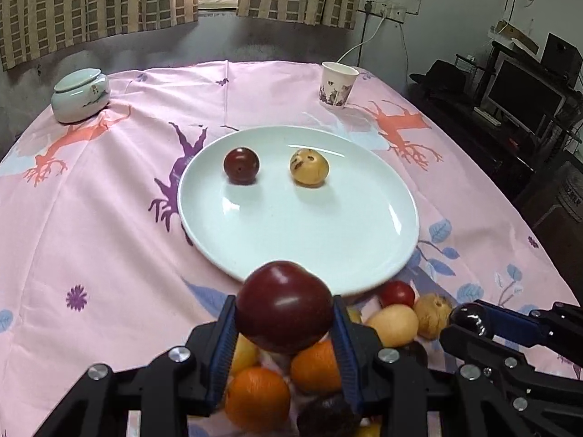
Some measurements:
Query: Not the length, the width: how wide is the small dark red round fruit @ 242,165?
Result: 4.0 cm
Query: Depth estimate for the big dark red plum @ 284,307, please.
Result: 10.1 cm
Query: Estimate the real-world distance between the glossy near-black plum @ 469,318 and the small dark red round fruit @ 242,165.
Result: 25.7 cm
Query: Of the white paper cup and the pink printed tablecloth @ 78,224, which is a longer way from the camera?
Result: The white paper cup
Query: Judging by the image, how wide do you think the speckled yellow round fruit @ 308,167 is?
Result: 4.6 cm
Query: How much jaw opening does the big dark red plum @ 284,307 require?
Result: 3.8 cm
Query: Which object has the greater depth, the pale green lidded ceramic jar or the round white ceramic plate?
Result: The pale green lidded ceramic jar
